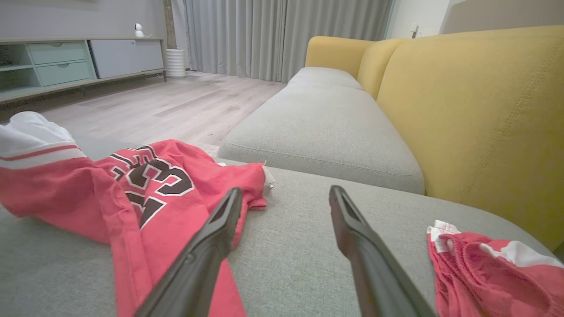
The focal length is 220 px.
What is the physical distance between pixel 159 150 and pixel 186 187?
0.286 feet

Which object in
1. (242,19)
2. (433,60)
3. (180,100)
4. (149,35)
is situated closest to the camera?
(433,60)

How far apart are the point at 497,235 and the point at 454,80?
43.2 cm

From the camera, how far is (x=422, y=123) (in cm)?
67.6

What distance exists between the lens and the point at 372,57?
172.3 centimetres

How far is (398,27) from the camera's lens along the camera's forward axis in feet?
7.500

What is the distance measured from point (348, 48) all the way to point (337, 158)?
2.344 m

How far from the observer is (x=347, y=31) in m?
3.003

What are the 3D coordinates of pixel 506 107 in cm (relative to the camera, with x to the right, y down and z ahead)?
(42.1, -12.9, 38.8)

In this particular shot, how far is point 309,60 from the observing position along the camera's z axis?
258.2cm

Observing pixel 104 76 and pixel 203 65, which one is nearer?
pixel 104 76

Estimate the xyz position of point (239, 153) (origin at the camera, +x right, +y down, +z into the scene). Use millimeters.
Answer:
(-112, -58, 564)

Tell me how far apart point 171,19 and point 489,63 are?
3499mm

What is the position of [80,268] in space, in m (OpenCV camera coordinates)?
(-0.186, 0.086, 0.192)

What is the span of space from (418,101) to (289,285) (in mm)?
798

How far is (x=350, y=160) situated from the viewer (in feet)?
1.747

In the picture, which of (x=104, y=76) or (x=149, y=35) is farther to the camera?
(x=149, y=35)

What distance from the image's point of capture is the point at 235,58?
11.416 feet

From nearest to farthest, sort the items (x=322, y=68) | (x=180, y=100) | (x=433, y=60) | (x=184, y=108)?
(x=433, y=60) < (x=184, y=108) < (x=180, y=100) < (x=322, y=68)

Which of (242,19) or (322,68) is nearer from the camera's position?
(322,68)

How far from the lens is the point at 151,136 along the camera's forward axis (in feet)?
4.408

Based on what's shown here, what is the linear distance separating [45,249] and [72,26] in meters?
2.766

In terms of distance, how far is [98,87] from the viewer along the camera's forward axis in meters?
2.283
